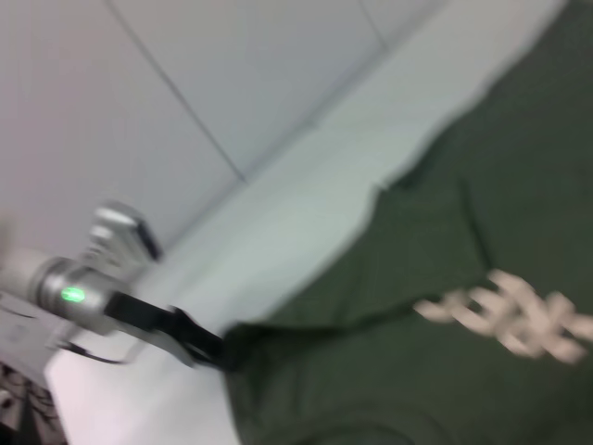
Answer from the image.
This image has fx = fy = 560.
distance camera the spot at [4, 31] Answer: It's roughly 81.0 cm from the lens.
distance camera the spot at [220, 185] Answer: It's roughly 100.8 cm from the lens.
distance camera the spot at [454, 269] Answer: It's roughly 46.6 cm from the lens.
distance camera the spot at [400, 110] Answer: It's roughly 83.7 cm from the lens.
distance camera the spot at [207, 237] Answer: It's roughly 90.7 cm from the lens.
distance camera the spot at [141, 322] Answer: It's roughly 47.9 cm from the lens.
